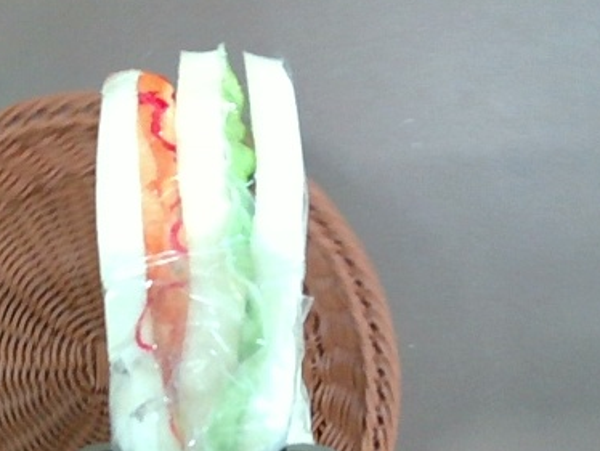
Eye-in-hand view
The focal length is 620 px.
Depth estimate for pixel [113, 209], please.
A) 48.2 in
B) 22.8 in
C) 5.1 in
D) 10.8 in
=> C)
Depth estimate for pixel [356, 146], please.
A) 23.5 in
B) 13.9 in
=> B)
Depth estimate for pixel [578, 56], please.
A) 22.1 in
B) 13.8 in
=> B)
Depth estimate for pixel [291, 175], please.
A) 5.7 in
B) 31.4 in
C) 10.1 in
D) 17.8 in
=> A)
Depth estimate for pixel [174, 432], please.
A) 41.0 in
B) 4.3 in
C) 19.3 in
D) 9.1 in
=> B)
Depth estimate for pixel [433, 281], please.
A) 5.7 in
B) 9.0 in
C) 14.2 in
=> C)
